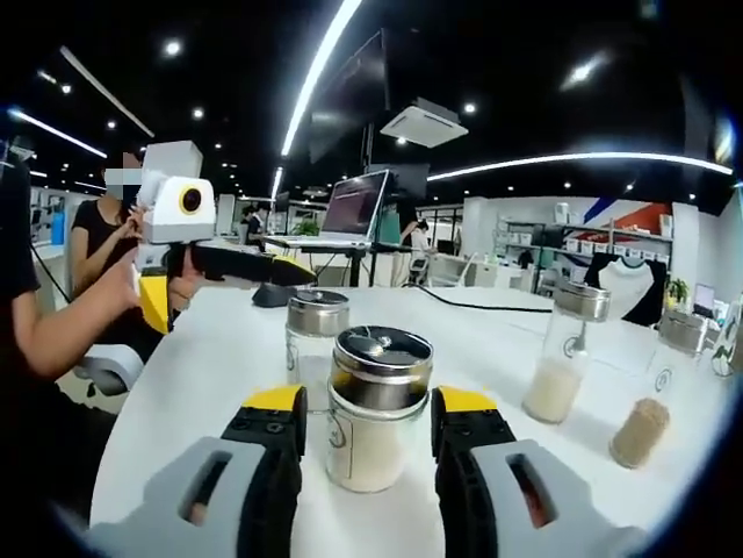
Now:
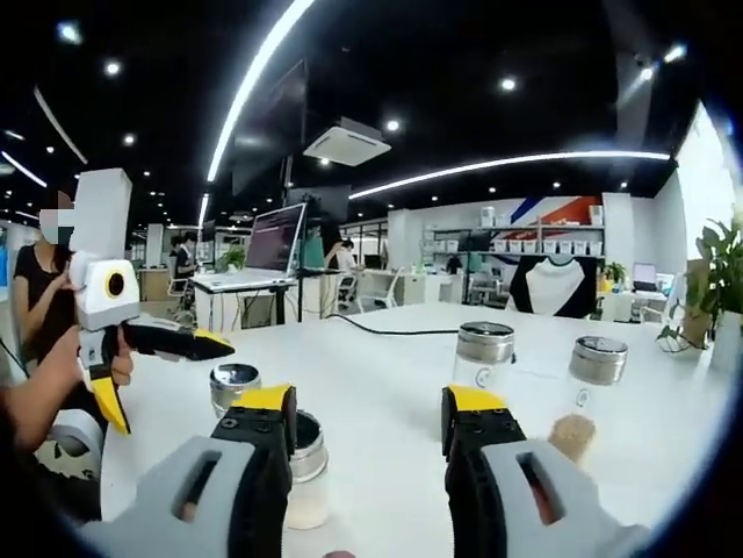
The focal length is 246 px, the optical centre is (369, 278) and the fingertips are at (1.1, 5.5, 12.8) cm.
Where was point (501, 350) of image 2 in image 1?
[598, 305]
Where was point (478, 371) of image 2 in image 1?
[567, 339]
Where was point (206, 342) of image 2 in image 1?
[285, 267]
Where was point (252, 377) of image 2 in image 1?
[340, 301]
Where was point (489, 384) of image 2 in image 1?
[575, 356]
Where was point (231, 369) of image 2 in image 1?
[316, 292]
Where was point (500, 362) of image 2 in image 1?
[597, 320]
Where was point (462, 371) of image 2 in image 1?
[555, 333]
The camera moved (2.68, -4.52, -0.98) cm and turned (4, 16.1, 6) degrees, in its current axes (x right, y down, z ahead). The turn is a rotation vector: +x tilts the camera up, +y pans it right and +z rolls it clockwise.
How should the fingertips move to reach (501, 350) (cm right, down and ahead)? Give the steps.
Same point in image 1: (598, 305)
Lens distortion: too large to triangulate
Depth by eye ≈ 17.7 cm
Right of the camera ≈ 11.1 cm
Down from the camera ≈ 6.0 cm
Offset = (right, down, depth) − fingertips = (11.1, 6.0, 17.7) − (1.1, 5.5, 12.8) = (10.0, 0.5, 4.9) cm
Between the fingers? no
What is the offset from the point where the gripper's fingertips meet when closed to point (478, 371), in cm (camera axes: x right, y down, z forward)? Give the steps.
Same point in image 1: (567, 339)
Lens distortion: too large to triangulate
Depth by eye ≈ 18.2 cm
Right of the camera ≈ 9.3 cm
Down from the camera ≈ 7.8 cm
Offset = (right, down, depth) − fingertips = (9.3, 7.8, 18.2) − (1.1, 5.5, 12.8) = (8.2, 2.3, 5.4) cm
Between the fingers? no
